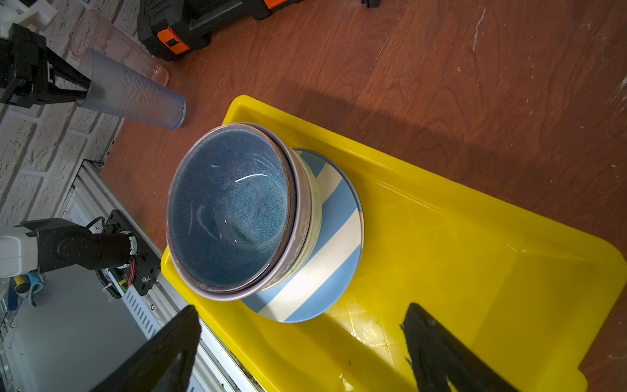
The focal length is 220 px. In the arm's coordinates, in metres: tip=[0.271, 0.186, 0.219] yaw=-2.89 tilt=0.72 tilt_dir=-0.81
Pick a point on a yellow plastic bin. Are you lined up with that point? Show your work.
Yellow plastic bin: at (519, 281)
Spot straight below the gripper: (355, 261)
Gap right in the picture ~ 0.149 m
Gap up in the picture ~ -0.012 m
Picture right, in the arm's axes = (cos(yaw), sin(yaw)) = (cos(-2.89), sin(-2.89)) = (-0.969, -0.249)
Picture up, in the arm's axes = (-sin(yaw), cos(yaw)) = (0.249, -0.969)
Move = gap right * picture right + gap up * picture up = 0.149 * (-0.969, -0.249) + (-0.012) * (0.249, -0.969) = (-0.147, -0.025) m
Goal = tip + move = (0.271, 0.186) + (-0.147, -0.025) = (0.124, 0.161) m
Distance to move = sqrt((-0.147)**2 + (-0.025)**2) = 0.149 m
Lined up (within 0.02 m)? 0.149 >= 0.02, so no
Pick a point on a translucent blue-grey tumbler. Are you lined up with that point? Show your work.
Translucent blue-grey tumbler: at (122, 93)
Spot straight below the gripper: (355, 261)
Gap right in the picture ~ -0.358 m
Gap up in the picture ~ 0.239 m
Picture right, in the arm's axes = (cos(yaw), sin(yaw)) = (cos(-2.89), sin(-2.89)) = (-0.969, -0.249)
Picture up, in the arm's axes = (-sin(yaw), cos(yaw)) = (0.249, -0.969)
Move = gap right * picture right + gap up * picture up = -0.358 * (-0.969, -0.249) + 0.239 * (0.249, -0.969) = (0.406, -0.142) m
Goal = tip + move = (0.271, 0.186) + (0.406, -0.142) = (0.677, 0.044) m
Distance to move = sqrt(0.406**2 + (-0.142)**2) = 0.430 m
Lined up (within 0.02 m)? 0.430 >= 0.02, so no
